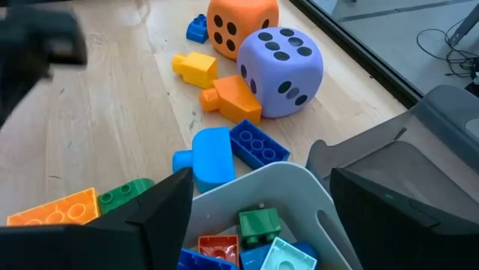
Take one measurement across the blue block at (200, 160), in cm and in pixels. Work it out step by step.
Physical size: about 5.8 cm
Edges: (172, 165), (232, 156)
Size in the image = sqrt((232 - 172)^2 + (165 - 156)^2) = 61 px
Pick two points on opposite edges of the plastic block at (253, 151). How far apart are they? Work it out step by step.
Physical size: about 3.8 cm
Edges: (245, 163), (266, 134)
Size in the image = sqrt((266 - 245)^2 + (163 - 134)^2) = 36 px
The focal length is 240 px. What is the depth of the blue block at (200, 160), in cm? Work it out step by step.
Distance from the camera = focal length * physical size / size in the image = 240 * 5.8 / 61 = 22.8 cm
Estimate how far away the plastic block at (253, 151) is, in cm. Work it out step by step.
Distance from the camera = focal length * physical size / size in the image = 240 * 3.8 / 36 = 25.3 cm
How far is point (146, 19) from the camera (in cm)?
41.7
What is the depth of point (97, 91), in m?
0.31
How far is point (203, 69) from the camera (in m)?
0.30
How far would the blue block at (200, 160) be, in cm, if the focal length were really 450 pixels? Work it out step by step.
Distance from the camera = focal length * physical size / size in the image = 450 * 5.8 / 61 = 42.8 cm
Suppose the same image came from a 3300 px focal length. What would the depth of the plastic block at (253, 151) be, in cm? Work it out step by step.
Distance from the camera = focal length * physical size / size in the image = 3300 * 3.8 / 36 = 348.3 cm
